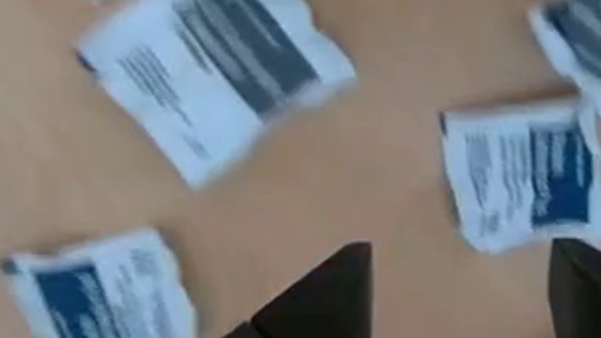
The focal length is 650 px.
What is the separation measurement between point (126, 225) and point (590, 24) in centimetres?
14.0

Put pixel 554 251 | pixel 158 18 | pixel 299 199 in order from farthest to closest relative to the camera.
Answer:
1. pixel 299 199
2. pixel 158 18
3. pixel 554 251

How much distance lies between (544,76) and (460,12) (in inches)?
1.17

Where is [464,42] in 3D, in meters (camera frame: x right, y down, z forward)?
(0.044, -0.033, 0.165)

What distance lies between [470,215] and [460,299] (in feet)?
0.10

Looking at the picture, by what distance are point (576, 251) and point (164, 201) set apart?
0.415 feet

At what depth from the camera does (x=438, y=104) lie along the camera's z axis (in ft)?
0.57

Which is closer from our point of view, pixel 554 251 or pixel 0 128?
pixel 554 251

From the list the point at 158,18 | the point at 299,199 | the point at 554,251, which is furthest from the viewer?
the point at 299,199

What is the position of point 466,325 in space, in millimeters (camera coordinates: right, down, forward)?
(55, 51, 206)

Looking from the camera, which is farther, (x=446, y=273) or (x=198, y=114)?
(x=446, y=273)

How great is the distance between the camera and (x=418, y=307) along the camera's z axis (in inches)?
8.02

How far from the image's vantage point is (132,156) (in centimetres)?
18.5

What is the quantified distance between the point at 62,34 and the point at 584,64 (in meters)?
0.13

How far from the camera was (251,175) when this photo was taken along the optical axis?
0.19 metres

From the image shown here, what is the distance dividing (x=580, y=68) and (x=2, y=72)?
14.9 cm

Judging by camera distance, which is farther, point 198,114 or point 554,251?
point 198,114

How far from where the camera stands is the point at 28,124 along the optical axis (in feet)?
0.60

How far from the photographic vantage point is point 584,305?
0.09 metres

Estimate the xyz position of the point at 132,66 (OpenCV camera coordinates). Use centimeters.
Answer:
(-4.2, -2.6, 17.1)

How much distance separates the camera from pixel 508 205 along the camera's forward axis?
0.18 m

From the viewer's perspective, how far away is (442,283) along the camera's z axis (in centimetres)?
19.9

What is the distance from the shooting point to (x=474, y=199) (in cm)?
18.5
